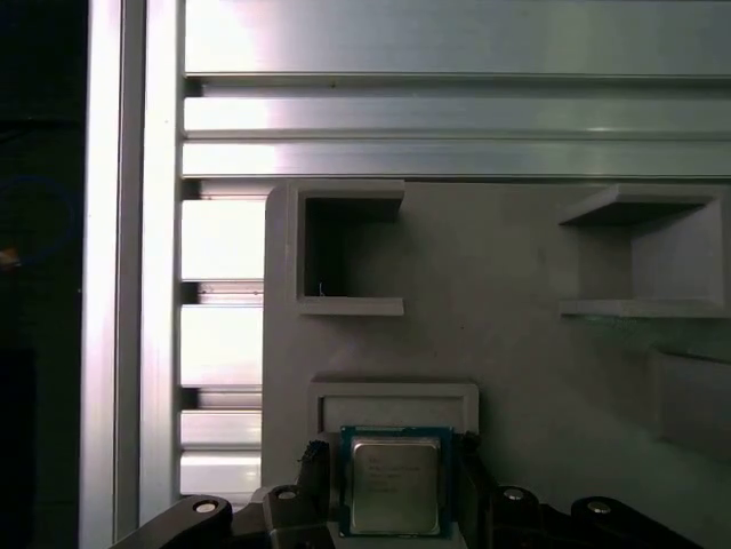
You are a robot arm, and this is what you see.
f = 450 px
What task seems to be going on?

A gripper seems to be picking up or placing a computer chip at a grey fixture.

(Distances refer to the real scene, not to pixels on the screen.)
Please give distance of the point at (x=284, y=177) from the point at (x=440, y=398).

10.1 centimetres.

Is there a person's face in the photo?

No, there isn't.

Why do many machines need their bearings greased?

Grease reduces friction and wear between the moving parts.

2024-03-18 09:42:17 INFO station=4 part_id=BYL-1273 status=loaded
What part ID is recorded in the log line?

The part ID is BYL-1273.

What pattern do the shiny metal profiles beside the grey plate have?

Long straight grooves

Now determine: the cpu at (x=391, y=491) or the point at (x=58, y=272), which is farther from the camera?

The point at (x=58, y=272).

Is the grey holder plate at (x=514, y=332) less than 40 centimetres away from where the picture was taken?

Yes.

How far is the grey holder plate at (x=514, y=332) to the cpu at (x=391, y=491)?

7.0 centimetres.

